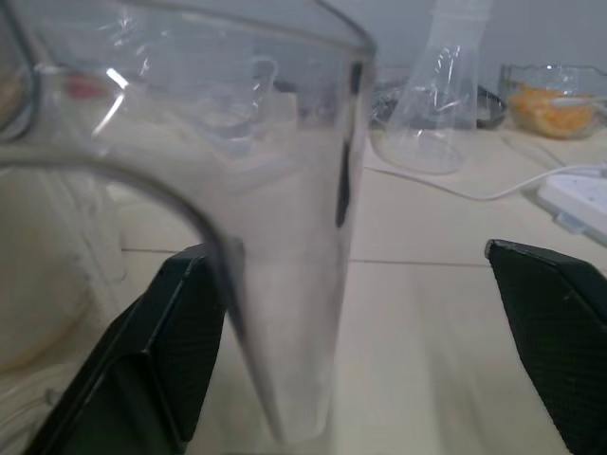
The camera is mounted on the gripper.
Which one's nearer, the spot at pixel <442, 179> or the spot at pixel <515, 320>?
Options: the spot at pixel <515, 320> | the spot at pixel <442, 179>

the spot at pixel <515, 320>

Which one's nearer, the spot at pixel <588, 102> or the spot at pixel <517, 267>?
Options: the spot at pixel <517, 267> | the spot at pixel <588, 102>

the spot at pixel <517, 267>

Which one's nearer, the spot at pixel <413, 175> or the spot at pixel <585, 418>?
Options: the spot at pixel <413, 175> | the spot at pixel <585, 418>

the spot at pixel <585, 418>

